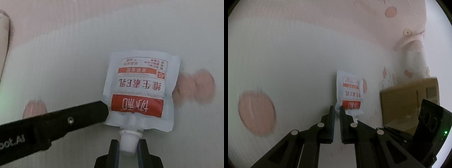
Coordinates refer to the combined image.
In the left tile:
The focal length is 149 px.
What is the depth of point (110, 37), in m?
0.153
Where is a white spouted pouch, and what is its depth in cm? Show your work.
Location: (141, 86)
Edge pixels: (102, 98), (173, 105)
Size in pixels = √((173 − 102)² + (105 − 98)²) = 71 px
Physical size ≈ 5.8 cm
Depth = focal length × physical size / size in pixels = 149 × 5.8 / 71 = 12.2 cm
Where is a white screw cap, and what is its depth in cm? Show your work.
Location: (130, 142)
Edge pixels: (128, 153), (131, 130)
Size in pixels = √((131 − 128)² + (153 − 130)²) = 23 px
Physical size ≈ 1.8 cm
Depth = focal length × physical size / size in pixels = 149 × 1.8 / 23 = 11.7 cm
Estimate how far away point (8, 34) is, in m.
0.178
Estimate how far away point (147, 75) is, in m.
0.119
